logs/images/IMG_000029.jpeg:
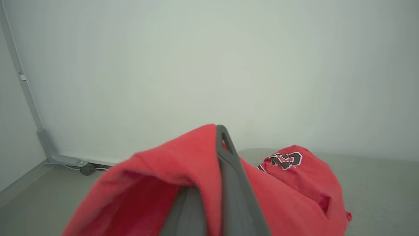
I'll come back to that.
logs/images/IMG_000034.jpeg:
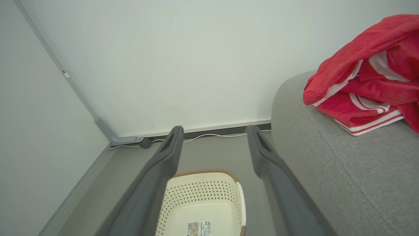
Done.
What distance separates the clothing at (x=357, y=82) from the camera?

That's 26.3cm.

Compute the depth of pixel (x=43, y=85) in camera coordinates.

It's roughly 56.6cm from the lens.

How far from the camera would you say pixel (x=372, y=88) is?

Maybe 23.7cm.

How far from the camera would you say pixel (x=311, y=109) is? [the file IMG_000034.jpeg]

About 32.8cm.

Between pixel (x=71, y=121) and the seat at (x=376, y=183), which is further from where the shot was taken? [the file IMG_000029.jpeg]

Pixel (x=71, y=121).

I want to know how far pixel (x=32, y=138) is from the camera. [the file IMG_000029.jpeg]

Around 62.5cm.

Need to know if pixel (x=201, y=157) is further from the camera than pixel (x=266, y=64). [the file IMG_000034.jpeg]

Yes

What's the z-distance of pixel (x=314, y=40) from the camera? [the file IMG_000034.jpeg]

51.8cm, roughly.

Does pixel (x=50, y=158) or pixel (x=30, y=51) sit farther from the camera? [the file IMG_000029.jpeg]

Pixel (x=50, y=158) sits farther back.

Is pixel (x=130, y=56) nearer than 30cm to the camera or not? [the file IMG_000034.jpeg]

No

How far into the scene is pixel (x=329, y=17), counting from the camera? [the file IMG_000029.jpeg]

I'd say 43.5cm.

